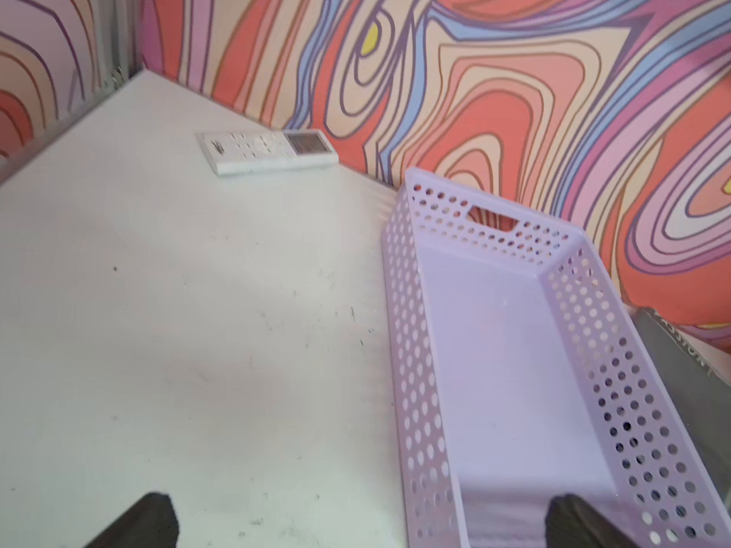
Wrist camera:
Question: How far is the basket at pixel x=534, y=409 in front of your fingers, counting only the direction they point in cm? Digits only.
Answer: 25

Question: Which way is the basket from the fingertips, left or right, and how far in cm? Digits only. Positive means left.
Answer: -18

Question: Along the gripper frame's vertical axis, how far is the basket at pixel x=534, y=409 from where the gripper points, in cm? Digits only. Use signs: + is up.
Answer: -19

